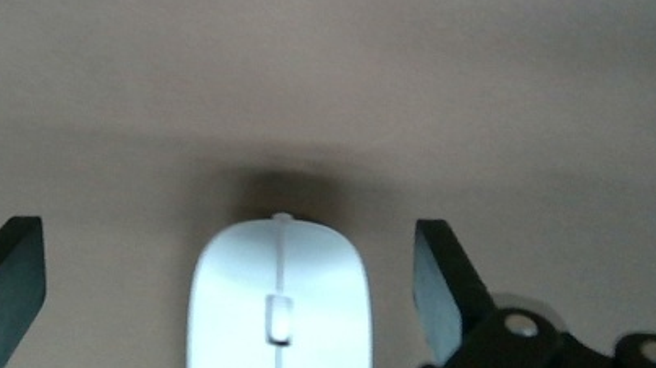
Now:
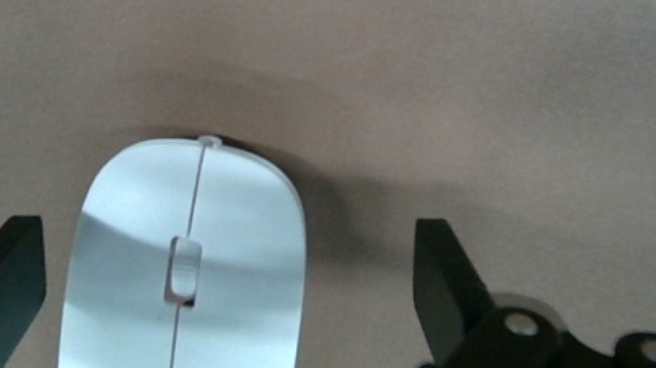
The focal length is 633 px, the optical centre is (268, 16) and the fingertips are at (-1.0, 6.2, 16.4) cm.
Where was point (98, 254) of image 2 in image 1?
[211, 315]
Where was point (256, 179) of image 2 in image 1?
[324, 243]
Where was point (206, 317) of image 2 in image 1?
[299, 354]
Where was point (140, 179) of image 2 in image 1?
[236, 254]
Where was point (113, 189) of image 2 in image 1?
[215, 264]
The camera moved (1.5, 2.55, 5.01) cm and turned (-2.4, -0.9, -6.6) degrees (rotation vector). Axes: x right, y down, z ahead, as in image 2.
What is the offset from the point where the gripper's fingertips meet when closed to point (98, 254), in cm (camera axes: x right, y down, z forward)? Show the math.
Match in image 1: (211, 315)
Lens distortion: small
With the camera's turn undone = (211, 315) rotated by (2.4, 0.9, 6.6) degrees = (190, 275)
Shift in x = 190 - 98 = 92 px
Pixels from centre = 190 - 268 = -78 px
Depth = (focal length × move right - pixels from centre × move ahead) / shift = (633 × 1.5 - (-78) × 5.01) / 92 = (949.5 - (-390.78)) / 92 = 1340.28 / 92 = 14.6 cm
Right of the camera = (x - centre x) × depth / focal length = (98 - 268) × 14.6 / 633 = -3.9 cm
Down from the camera = (y - centre y) × depth / focal length = (254 - 16) × 14.6 / 633 = 5.5 cm
From the fingertips = (right, down, depth) - fingertips = (-3.9, 5.5, 14.6) - (-1.0, 6.2, 16.4) = (-2.9, -0.7, -1.8) cm
Between the fingers? maybe
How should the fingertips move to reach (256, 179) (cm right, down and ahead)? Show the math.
Match in image 1: (324, 243)
Lens distortion: small
With the camera's turn undone = (324, 243) rotated by (2.4, 0.9, 6.6) degrees = (309, 219)
Shift in x = 309 - 256 = 53 px
Pixels from centre = 309 - 268 = 41 px
Depth = (focal length × move right - pixels from centre × move ahead) / shift = (633 × 1.5 - 41 × 5.01) / 53 = (949.5 - 205.41) / 53 = 744.09 / 53 = 14.0 cm
Right of the camera = (x - centre x) × depth / focal length = (256 - 268) × 14.0 / 633 = -0.3 cm
Down from the camera = (y - centre y) × depth / focal length = (179 - 16) × 14.0 / 633 = 3.6 cm
From the fingertips = (right, down, depth) - fingertips = (-0.3, 3.6, 14.0) - (-1.0, 6.2, 16.4) = (0.7, -2.6, -2.4) cm
Between the fingers? no
